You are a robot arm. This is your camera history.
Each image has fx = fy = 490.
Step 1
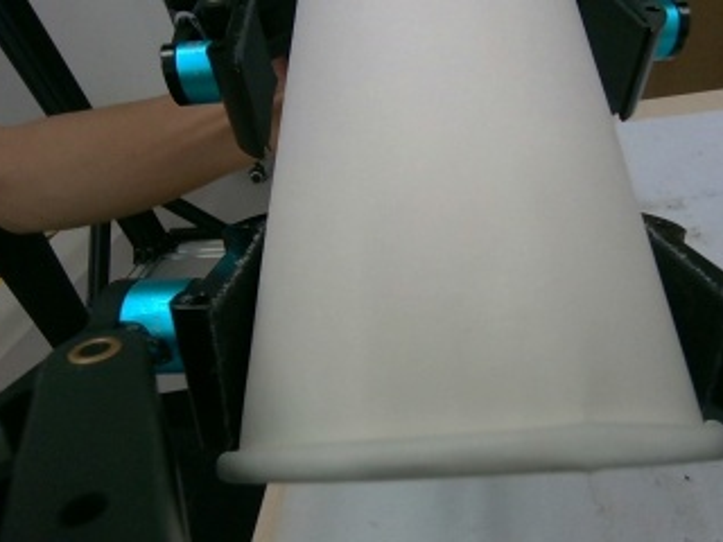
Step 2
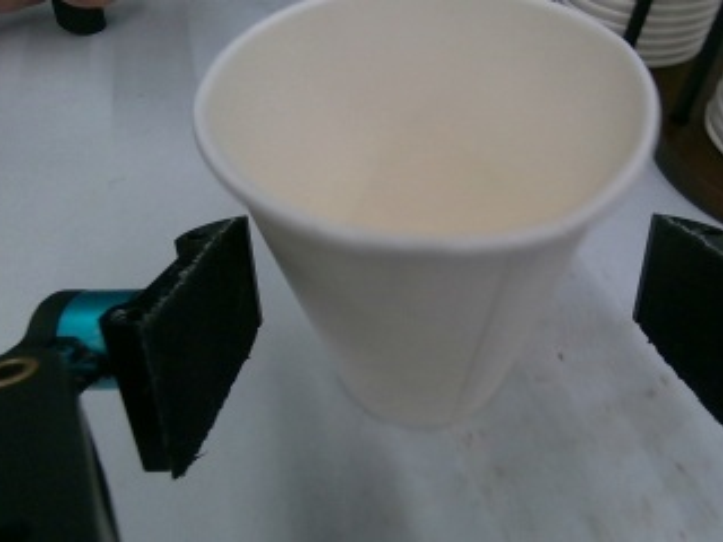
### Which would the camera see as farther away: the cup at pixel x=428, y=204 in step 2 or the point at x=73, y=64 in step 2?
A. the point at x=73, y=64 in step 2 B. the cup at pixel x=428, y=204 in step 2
A

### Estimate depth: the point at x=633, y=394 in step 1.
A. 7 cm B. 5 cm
A

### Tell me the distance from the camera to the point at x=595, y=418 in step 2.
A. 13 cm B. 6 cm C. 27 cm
A

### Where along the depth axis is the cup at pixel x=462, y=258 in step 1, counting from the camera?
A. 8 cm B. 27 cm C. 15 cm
A

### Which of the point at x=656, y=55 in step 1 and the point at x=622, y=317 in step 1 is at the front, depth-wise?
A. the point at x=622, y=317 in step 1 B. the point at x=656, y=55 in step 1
A

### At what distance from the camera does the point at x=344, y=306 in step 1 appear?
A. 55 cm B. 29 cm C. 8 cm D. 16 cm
C

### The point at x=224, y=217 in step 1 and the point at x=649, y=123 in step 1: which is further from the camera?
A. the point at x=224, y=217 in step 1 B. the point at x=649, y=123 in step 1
A

